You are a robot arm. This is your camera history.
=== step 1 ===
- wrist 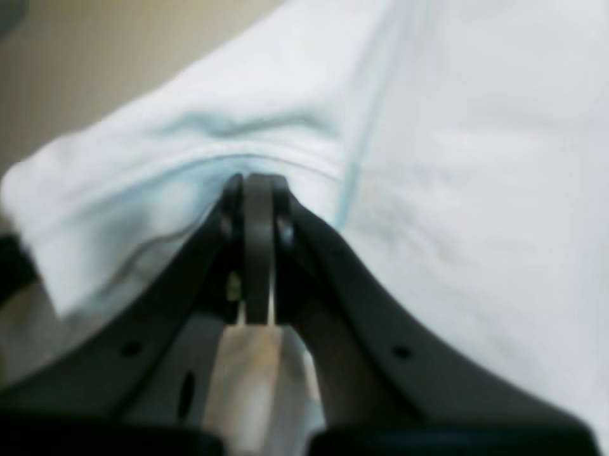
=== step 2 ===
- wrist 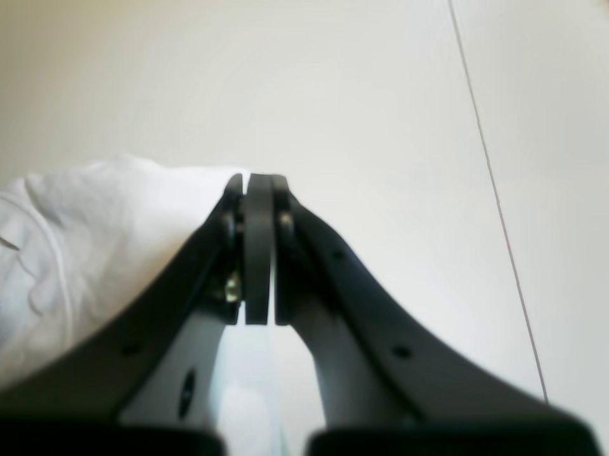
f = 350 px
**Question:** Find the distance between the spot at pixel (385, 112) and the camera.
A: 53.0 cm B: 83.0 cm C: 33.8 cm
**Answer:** C

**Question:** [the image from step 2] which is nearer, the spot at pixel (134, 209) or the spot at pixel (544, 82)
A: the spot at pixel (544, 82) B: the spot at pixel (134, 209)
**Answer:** B

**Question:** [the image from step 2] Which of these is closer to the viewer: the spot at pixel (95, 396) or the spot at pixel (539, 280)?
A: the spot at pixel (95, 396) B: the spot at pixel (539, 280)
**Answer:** A

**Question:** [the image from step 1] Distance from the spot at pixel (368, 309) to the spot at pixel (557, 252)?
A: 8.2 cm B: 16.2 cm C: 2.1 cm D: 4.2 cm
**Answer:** B

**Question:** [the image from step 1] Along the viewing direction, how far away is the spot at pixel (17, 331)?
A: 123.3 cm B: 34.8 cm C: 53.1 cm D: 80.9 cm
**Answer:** B

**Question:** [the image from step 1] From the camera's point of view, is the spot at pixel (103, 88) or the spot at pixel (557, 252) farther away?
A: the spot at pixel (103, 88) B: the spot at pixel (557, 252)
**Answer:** A

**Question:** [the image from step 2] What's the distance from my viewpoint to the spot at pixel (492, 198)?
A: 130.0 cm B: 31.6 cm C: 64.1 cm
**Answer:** B

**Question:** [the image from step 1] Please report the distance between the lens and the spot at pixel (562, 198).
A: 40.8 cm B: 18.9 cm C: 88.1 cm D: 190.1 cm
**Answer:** B

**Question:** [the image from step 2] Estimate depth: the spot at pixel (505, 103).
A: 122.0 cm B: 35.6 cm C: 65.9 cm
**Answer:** B

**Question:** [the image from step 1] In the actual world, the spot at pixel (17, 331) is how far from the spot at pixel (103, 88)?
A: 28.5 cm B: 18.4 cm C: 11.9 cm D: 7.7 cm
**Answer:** A

